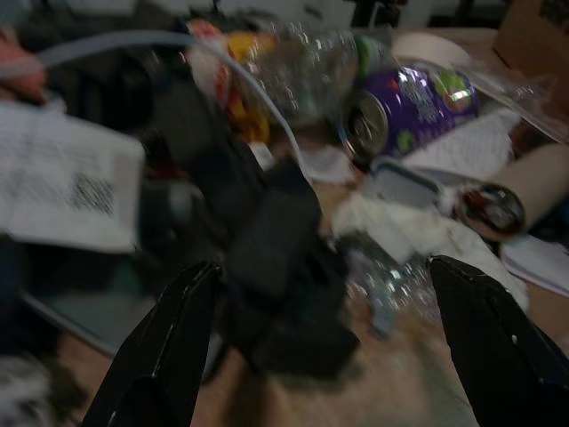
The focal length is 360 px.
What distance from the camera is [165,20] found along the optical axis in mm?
200

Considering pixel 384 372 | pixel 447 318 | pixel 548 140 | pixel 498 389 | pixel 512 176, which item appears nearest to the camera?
pixel 498 389

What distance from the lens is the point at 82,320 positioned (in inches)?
6.17

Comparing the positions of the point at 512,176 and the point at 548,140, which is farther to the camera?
the point at 548,140

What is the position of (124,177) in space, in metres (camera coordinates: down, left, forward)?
(-0.015, 0.073, 0.156)

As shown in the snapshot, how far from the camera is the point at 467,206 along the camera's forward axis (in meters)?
0.232

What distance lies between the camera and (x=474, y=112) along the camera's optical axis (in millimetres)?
279

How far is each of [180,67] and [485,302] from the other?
0.696 feet

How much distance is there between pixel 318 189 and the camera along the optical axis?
0.255 m

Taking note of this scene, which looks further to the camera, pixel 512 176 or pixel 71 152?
pixel 512 176

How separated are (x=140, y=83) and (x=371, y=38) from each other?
0.535 feet

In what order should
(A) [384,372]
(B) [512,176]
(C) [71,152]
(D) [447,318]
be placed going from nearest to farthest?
(D) [447,318]
(C) [71,152]
(A) [384,372]
(B) [512,176]

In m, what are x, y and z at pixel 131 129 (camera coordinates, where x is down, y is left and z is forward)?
(-0.048, 0.094, 0.208)

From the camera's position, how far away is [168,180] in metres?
0.216

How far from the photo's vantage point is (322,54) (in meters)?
0.226

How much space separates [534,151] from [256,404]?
0.254 m

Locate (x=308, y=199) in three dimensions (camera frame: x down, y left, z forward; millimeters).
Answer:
(-4, -6, 116)

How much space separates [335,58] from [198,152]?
0.135 m

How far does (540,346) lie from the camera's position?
0.220 ft

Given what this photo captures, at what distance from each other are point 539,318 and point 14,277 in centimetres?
25.3

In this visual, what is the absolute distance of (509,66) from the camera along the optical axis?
497 mm

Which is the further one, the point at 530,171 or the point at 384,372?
the point at 530,171

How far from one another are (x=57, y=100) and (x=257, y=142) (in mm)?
134
